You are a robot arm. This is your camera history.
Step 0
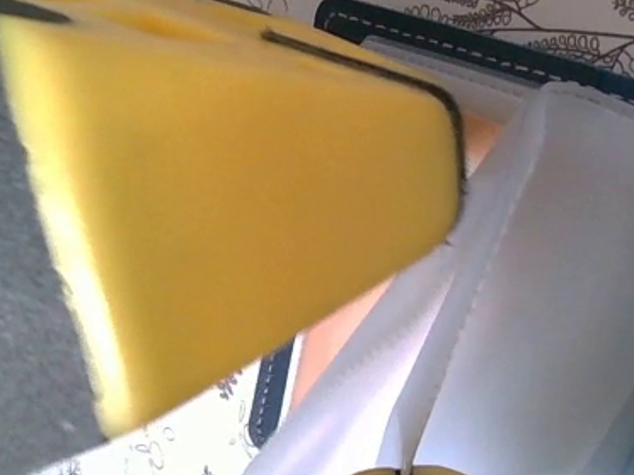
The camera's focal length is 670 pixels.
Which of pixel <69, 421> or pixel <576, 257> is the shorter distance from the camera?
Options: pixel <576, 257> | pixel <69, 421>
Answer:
pixel <69, 421>
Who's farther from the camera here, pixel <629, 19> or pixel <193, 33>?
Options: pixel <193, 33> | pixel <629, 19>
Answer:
pixel <629, 19>
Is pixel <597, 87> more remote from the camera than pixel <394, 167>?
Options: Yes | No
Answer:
Yes
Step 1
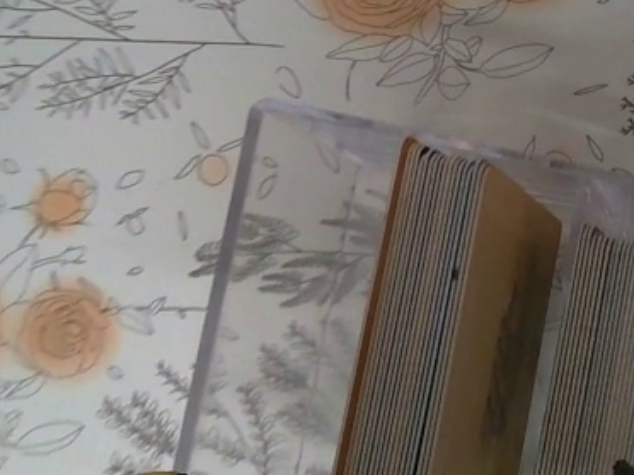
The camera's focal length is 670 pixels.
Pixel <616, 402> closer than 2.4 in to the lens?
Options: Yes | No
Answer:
No
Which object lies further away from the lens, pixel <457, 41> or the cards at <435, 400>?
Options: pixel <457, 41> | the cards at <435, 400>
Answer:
pixel <457, 41>
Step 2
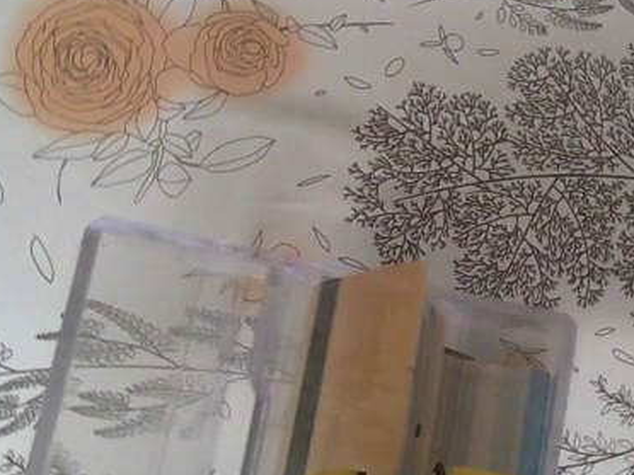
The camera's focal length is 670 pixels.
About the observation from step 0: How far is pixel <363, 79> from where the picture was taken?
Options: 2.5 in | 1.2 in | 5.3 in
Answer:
2.5 in
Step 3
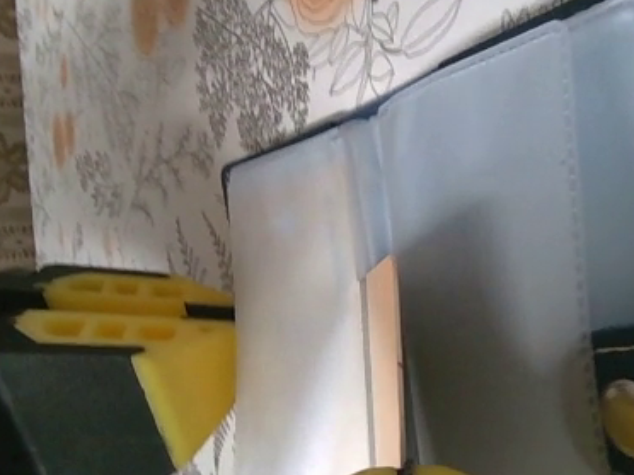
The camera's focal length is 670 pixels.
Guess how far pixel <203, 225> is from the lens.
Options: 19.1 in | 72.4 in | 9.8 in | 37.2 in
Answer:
9.8 in
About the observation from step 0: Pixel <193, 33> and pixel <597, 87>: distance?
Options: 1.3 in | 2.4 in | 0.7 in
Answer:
2.4 in
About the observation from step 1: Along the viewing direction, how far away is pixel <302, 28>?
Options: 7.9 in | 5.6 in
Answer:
7.9 in
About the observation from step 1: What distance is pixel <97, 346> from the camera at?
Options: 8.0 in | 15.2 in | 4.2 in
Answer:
8.0 in
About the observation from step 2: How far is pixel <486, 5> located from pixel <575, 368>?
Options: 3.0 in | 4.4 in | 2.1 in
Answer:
4.4 in
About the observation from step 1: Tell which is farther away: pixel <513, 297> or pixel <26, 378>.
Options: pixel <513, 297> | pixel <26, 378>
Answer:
pixel <26, 378>
